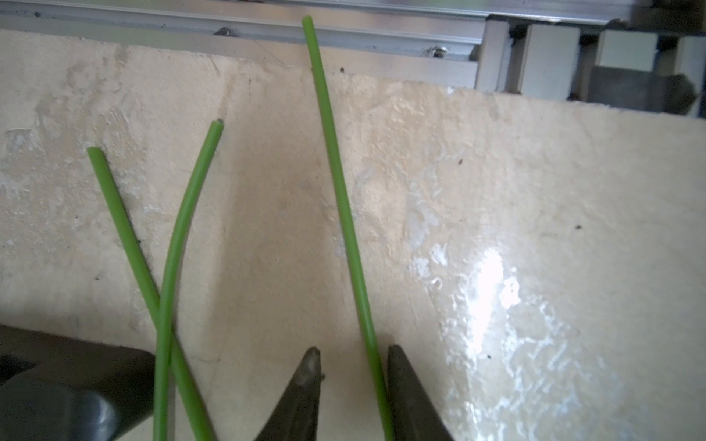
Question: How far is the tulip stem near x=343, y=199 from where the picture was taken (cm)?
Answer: The camera is 10.3 cm from the tulip stem near x=343, y=199.

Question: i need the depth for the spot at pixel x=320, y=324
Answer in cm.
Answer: The camera is 10.3 cm from the spot at pixel x=320, y=324.

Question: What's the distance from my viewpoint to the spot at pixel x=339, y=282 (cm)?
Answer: 10.3 cm or so.

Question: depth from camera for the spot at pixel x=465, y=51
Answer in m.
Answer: 0.122 m.

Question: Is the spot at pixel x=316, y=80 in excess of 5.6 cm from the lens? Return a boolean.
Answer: True

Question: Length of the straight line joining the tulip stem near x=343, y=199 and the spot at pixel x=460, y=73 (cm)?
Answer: About 8.0 cm.

